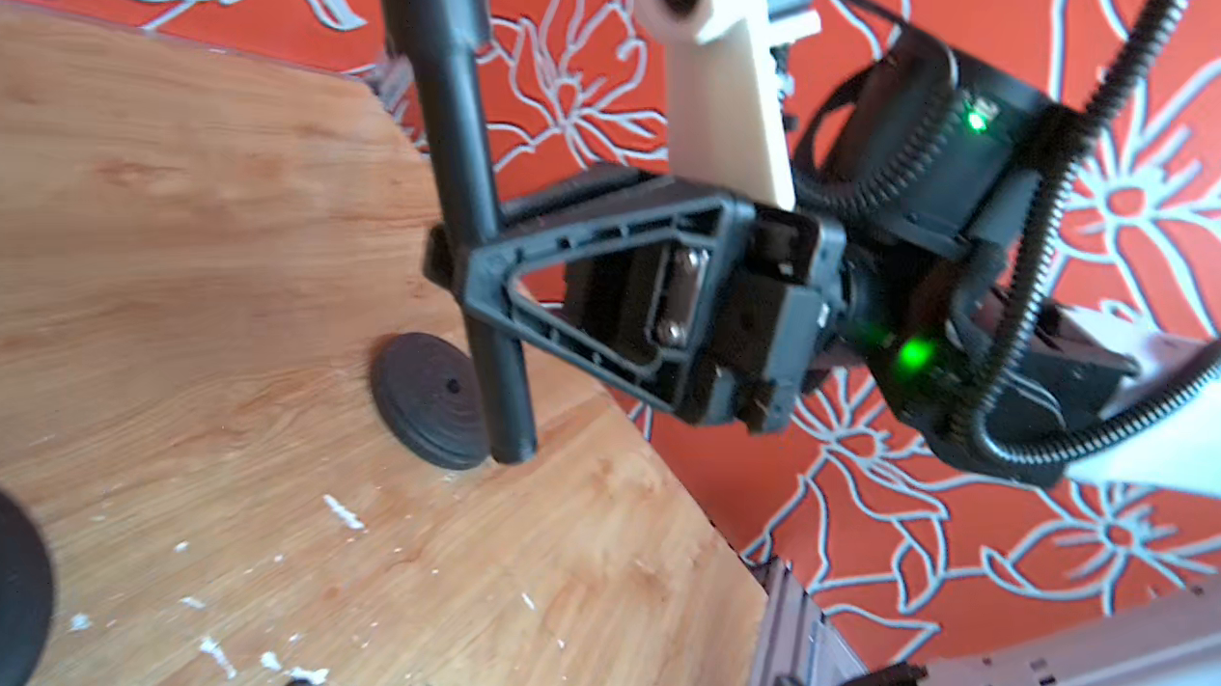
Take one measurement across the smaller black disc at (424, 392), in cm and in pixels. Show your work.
Actual size: about 10.5 cm
Edges: (412, 331), (439, 467)
Size in the image = sqrt((439 - 412)^2 + (467 - 331)^2) = 139 px
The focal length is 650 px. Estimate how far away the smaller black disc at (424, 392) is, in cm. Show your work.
Depth = focal length * actual size / size in the image = 650 * 10.5 / 139 = 49.1 cm
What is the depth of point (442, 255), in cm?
19.7
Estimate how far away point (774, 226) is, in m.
0.206
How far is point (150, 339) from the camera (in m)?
0.367
